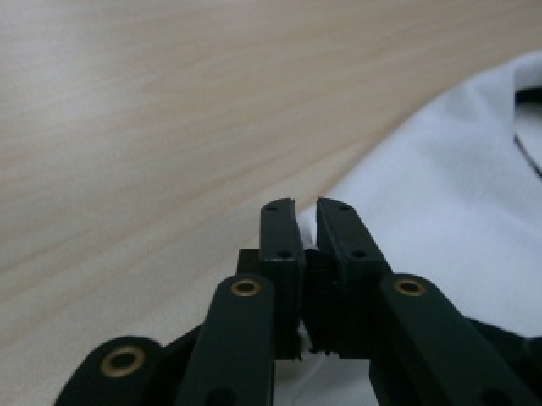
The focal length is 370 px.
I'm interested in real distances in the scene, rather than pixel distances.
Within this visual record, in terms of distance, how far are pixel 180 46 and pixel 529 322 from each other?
17.2 centimetres

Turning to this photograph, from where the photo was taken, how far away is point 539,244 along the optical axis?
0.371 ft

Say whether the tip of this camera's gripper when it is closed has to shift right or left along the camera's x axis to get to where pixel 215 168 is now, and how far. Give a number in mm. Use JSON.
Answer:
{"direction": "left", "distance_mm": 31}

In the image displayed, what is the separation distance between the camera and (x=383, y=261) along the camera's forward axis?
0.073 metres

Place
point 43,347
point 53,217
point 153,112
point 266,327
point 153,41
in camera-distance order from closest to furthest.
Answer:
point 266,327, point 43,347, point 53,217, point 153,112, point 153,41

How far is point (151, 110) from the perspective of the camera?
5.84 inches

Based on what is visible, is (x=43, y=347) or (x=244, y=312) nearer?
(x=244, y=312)

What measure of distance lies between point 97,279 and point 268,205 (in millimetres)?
55

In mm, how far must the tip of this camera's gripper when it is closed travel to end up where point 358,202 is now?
17

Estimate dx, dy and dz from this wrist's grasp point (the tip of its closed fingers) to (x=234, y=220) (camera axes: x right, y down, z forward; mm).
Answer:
(-23, 0, 13)

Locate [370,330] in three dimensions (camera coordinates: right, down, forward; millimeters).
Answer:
(20, 26, 75)

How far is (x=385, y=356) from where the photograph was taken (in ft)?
0.226

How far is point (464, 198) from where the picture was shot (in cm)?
12.4

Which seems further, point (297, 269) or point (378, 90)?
point (378, 90)

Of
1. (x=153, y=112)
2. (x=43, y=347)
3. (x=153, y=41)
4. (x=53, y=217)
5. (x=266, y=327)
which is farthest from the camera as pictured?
(x=153, y=41)

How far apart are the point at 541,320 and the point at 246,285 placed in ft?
0.256

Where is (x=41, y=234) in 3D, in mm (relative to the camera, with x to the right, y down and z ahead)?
(-71, 10, 113)

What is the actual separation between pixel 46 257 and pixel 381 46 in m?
0.184

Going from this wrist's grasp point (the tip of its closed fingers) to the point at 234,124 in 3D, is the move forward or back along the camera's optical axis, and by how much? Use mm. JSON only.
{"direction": "forward", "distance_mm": 37}

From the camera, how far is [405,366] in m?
0.056

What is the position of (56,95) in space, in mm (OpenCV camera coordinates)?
(-86, -43, 146)

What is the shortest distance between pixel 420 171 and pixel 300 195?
4.3 cm

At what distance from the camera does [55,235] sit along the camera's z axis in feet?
0.373

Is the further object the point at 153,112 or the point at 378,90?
the point at 378,90

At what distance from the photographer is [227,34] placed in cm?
18.4

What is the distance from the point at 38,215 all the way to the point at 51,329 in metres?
0.038

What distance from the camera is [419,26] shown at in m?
0.213
